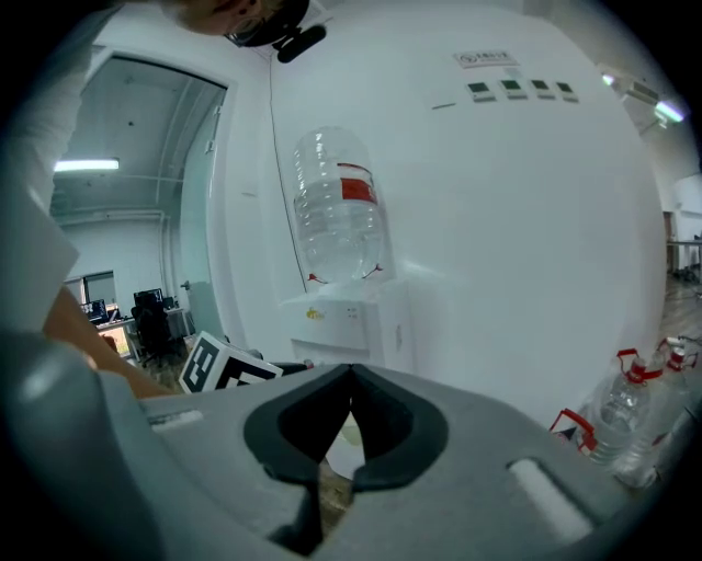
camera to the dispenser @ (352, 318) distance pls
Give it in inches. Return JSON.
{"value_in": 12.7}
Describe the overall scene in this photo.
A wide-angle view from behind a grey gripper with black fingers shows a white water dispenser against a white wall. On the left, an open doorway leads to a room with computer screens and an office chair, and part of a person is visible at the edge. More clear bottles with red handles stand on the right.
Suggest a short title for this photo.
Gripper by an office wall
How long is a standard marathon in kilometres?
About 42.2 kilometres
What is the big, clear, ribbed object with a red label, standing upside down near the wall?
A large water bottle
Could you estimate how far pixel (253, 295) is from the camera, in inches? Return JSON.
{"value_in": 31.9}
